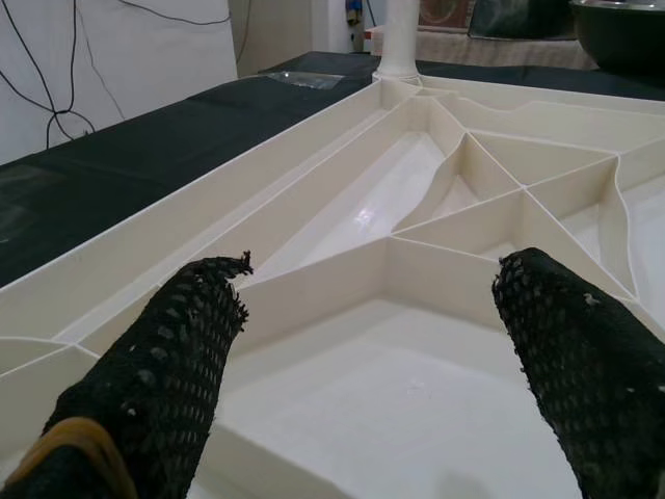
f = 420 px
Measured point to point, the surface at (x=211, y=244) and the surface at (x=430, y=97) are 261 mm apart.
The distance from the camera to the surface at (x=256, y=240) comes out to 223 mm.
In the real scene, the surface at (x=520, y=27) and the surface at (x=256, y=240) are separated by 932 mm, point to point.
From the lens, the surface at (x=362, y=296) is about 197 mm away.
